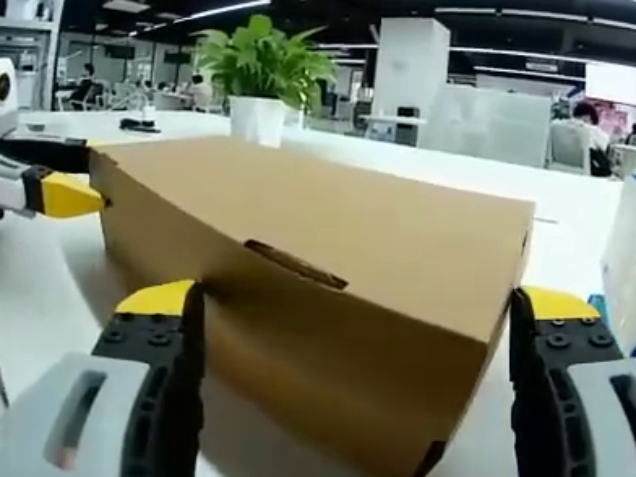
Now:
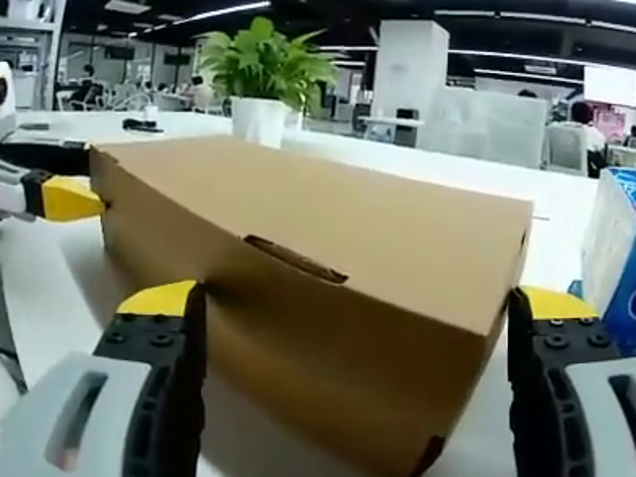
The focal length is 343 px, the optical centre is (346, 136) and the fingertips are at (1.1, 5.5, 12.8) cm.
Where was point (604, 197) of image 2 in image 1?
[631, 208]
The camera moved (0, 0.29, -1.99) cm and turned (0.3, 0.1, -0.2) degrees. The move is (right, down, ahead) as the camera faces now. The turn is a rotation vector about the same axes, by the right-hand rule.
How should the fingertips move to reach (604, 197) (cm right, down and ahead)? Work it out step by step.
Same point in image 1: (631, 208)
Lens distortion: too large to triangulate
Depth ~ 13.3 cm
Right of the camera ~ 12.9 cm
Down from the camera ~ 3.0 cm
From the fingertips = (right, down, depth) - fingertips = (12.9, 3.0, 13.3) - (1.1, 5.5, 12.8) = (11.8, -2.5, 0.5) cm
Would closing now pinch that exact spot? no
